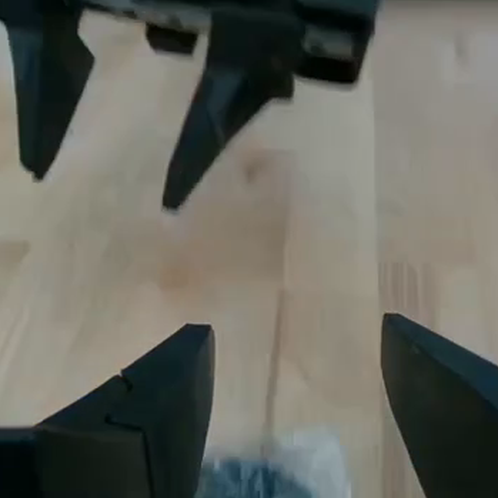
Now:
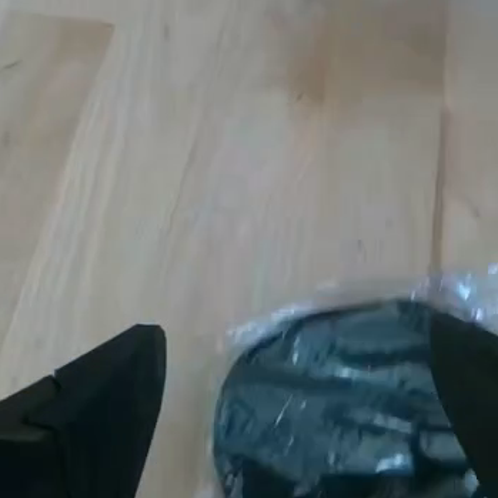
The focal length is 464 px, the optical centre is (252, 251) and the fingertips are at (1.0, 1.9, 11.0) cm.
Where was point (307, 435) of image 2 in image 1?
out of view
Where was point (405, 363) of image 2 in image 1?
out of view
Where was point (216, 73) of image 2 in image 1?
[103, 275]
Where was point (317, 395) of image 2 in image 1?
out of view
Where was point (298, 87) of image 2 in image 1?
[166, 281]
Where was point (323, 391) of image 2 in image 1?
out of view
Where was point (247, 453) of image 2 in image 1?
out of view
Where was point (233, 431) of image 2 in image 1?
out of view
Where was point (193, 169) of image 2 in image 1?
[73, 354]
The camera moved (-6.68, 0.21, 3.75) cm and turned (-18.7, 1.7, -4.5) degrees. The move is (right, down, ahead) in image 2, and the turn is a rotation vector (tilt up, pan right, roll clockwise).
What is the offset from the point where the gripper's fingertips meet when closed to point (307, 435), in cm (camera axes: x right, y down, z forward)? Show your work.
In image 1: out of view, so can't triangulate
Depth by eye ≈ 13.7 cm
Right of the camera = (x - centre x) × depth / focal length = (307 - 252) × 13.7 / 464 = 1.6 cm
Down from the camera = (y - centre y) × depth / focal length = (435 - 251) × 13.7 / 464 = 5.4 cm
From the fingertips = (right, down, depth) - fingertips = (1.6, 5.4, 13.7) - (1.0, 1.9, 11.0) = (0.6, 3.5, 2.7) cm
Would the fingertips close on that exact spot? no
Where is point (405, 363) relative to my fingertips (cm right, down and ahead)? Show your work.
In image 1: out of view, so can't triangulate
Depth by eye ≈ 14.2 cm
Right of the camera = (x - centre x) × depth / focal length = (405 - 252) × 14.2 / 464 = 4.7 cm
Down from the camera = (y - centre y) × depth / focal length = (363 - 251) × 14.2 / 464 = 3.4 cm
From the fingertips = (right, down, depth) - fingertips = (4.7, 3.4, 14.2) - (1.0, 1.9, 11.0) = (3.7, 1.5, 3.2) cm
Would the fingertips close on that exact spot? no
